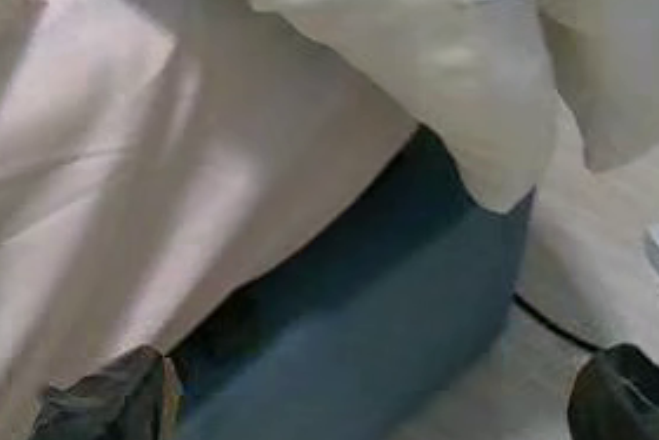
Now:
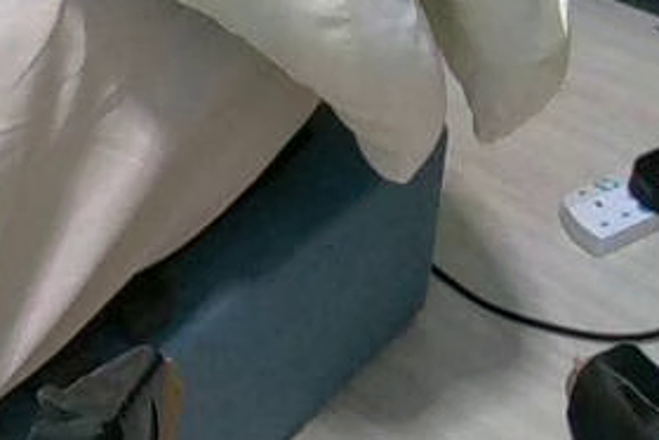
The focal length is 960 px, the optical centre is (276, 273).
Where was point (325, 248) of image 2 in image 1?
[414, 275]
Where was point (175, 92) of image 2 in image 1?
[283, 119]
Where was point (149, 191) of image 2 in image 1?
[250, 216]
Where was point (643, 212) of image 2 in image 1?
out of view
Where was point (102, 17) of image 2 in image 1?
[219, 43]
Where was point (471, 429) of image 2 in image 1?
out of view
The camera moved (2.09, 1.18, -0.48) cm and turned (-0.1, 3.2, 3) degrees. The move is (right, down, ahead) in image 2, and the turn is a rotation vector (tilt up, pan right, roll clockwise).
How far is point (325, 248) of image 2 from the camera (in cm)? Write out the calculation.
In image 1: (414, 275)
Lens distortion: small
With the camera's turn undone = (414, 275) rotated by (0.1, -3.2, -3) degrees = (360, 268)
Parallax in x = 360 - 325 = 35 px
Pixels from centre = 360 - 276 = 84 px
Depth = (focal length * move right - pixels from centre * move ahead) / parallax = (960 * 2.09 - 84 * (-0.48)) / 35 = (2006.4 - (-40.32)) / 35 = 2046.72 / 35 = 58.5 cm
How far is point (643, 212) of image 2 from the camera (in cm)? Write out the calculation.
In image 1: out of view, so can't triangulate
Depth by eye: about 81.5 cm
